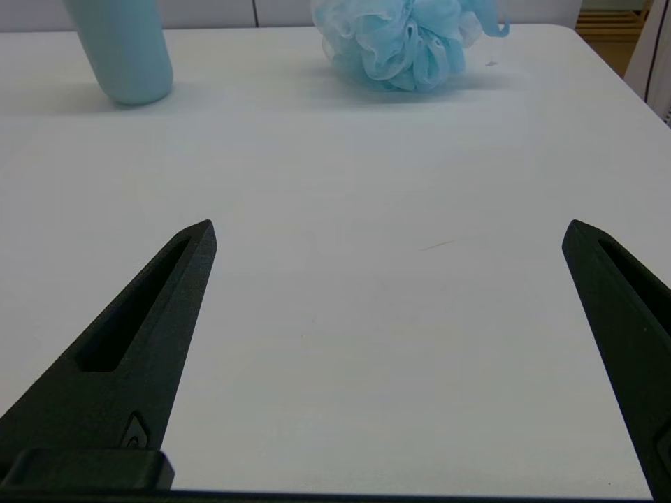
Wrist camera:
> What's the z-distance of point 249,246 from the camera in centimeters? Digits only.
31.5
> How far is it from point 121,418 over to point 458,395 in centimeters? Digits only.
19.3
> In three-dimensional space, how far apart are point 249,246 and point 140,175 in centimeters? Digits only.
13.4
> Who's closer to the camera, point 140,175 or point 604,111?
point 140,175
> Quick one: depth of point 616,109 in centimeters? Digits only.
45.3
